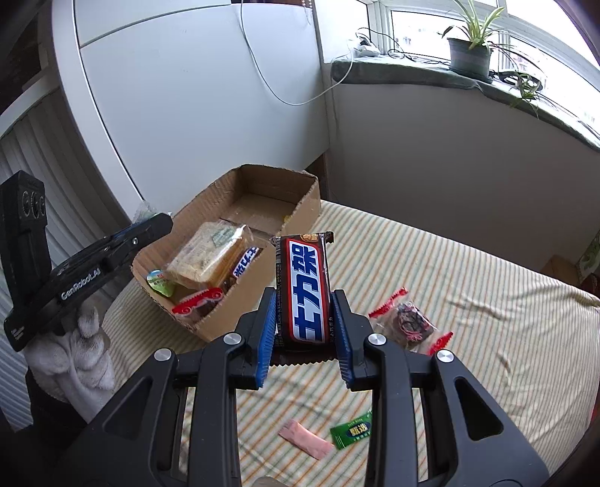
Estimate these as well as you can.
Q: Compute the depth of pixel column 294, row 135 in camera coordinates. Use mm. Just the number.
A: 610
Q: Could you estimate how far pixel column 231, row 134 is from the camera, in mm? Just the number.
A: 437
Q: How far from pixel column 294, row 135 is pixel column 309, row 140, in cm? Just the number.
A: 8.3
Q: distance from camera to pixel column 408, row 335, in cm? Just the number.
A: 19.1
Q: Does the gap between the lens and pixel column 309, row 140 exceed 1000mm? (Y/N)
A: N.
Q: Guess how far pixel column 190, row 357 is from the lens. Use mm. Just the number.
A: 70
